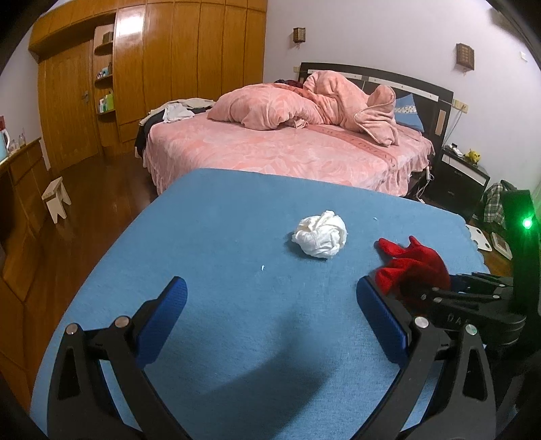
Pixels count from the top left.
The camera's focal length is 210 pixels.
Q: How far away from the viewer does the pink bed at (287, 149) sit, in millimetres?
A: 643 millimetres.
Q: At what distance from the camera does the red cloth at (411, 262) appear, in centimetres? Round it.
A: 18 centimetres.
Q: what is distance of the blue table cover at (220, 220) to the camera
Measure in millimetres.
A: 270 millimetres.
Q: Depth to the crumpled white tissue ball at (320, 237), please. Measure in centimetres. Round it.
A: 20 centimetres.
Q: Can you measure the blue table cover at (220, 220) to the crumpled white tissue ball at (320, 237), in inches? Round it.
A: 5 inches.
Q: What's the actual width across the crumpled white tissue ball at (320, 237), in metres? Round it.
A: 0.05 metres.
